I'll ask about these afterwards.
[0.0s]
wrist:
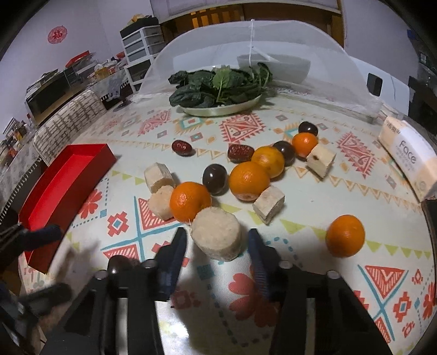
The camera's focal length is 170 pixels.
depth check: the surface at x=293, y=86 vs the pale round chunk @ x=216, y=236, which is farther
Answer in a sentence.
Of the pair the surface at x=293, y=86 and the pale round chunk @ x=216, y=236, the one farther out is the surface at x=293, y=86.
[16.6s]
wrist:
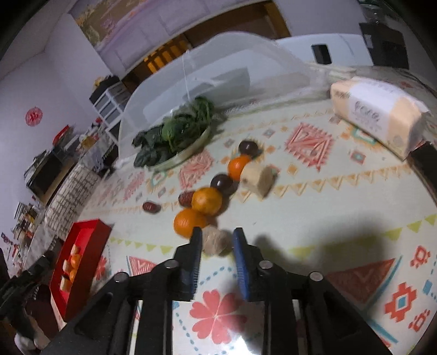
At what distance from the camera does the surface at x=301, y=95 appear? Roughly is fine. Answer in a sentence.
Looking through the camera, the surface at x=301, y=95 is about 25 centimeters away.
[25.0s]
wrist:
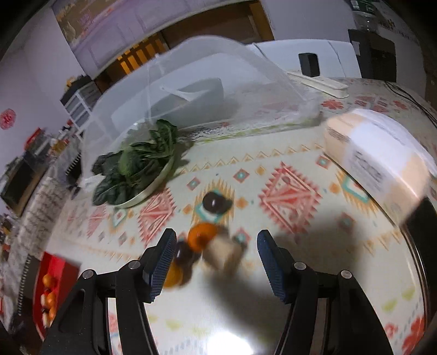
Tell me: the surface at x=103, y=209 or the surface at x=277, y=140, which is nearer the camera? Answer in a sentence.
Out of the surface at x=103, y=209 and the surface at x=277, y=140, closest to the camera is the surface at x=277, y=140.
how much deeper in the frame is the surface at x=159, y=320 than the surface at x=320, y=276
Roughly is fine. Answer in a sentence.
Behind the surface at x=320, y=276, at a greater camera distance, sits the surface at x=159, y=320, by 7 centimeters.
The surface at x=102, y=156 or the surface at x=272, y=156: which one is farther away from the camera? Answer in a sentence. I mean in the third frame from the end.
Of the pair the surface at x=102, y=156 and the surface at x=272, y=156, the one farther out is the surface at x=102, y=156.
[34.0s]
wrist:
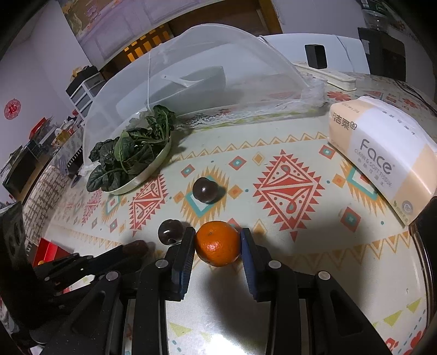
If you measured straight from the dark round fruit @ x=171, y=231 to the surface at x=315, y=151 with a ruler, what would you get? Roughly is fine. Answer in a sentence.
From the dark round fruit @ x=171, y=231 to the surface at x=315, y=151 it is 18 centimeters.
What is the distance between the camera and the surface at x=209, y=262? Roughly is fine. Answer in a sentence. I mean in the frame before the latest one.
Looking through the camera, the surface at x=209, y=262 is about 13 centimeters away.
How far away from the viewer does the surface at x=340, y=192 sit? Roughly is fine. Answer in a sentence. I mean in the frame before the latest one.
The surface at x=340, y=192 appears at a camera distance of 15 centimeters.
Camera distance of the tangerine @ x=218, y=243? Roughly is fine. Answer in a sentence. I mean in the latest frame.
In camera coordinates, the tangerine @ x=218, y=243 has a depth of 11 centimeters.
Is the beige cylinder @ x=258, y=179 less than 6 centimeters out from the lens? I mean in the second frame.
No.
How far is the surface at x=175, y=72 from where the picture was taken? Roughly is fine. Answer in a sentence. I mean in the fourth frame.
The z-distance from the camera to the surface at x=175, y=72 is 29 centimeters.
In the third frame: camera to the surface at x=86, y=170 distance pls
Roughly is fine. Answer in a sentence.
The z-distance from the camera to the surface at x=86, y=170 is 43 centimeters.
